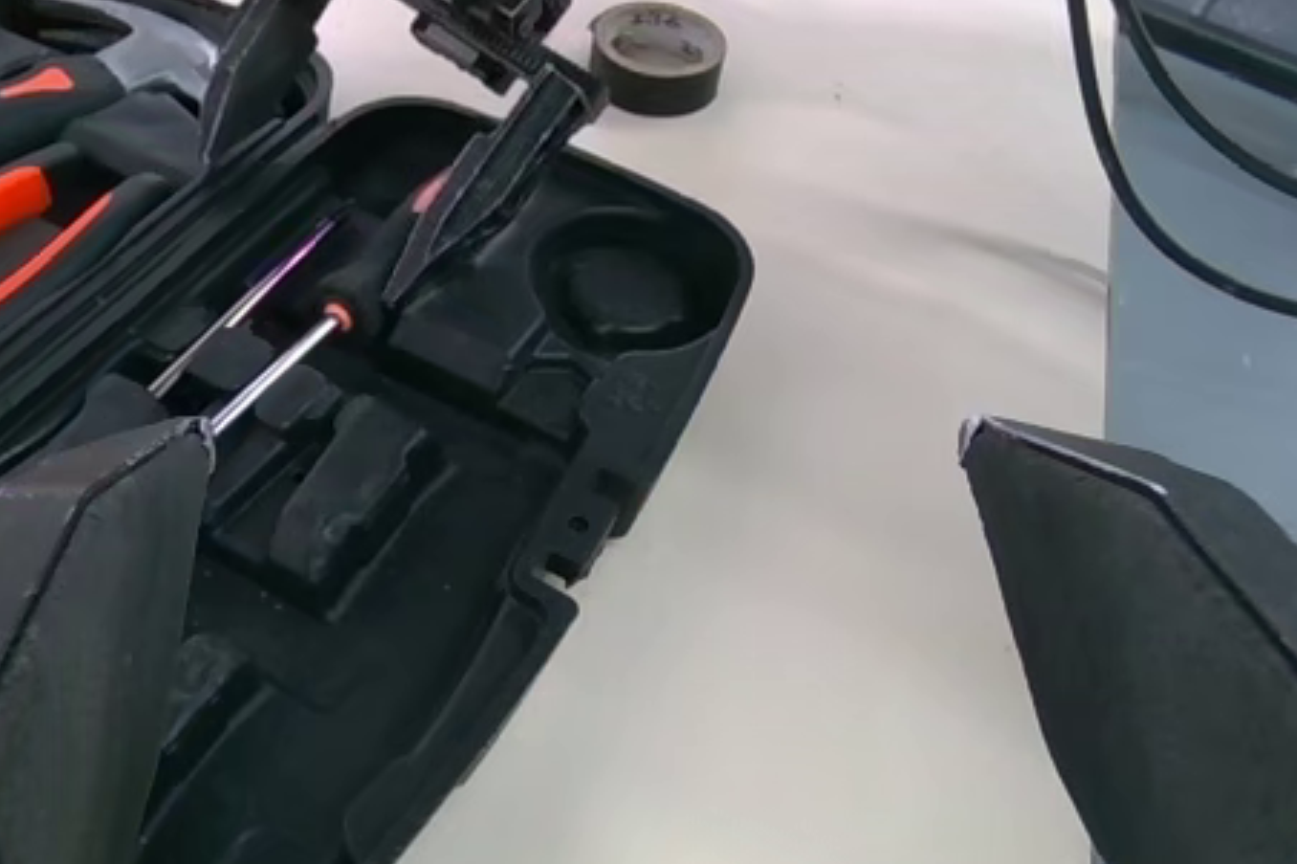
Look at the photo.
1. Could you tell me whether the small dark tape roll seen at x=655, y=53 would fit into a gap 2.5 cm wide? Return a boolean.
false
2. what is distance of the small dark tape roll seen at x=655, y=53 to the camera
16.5 in
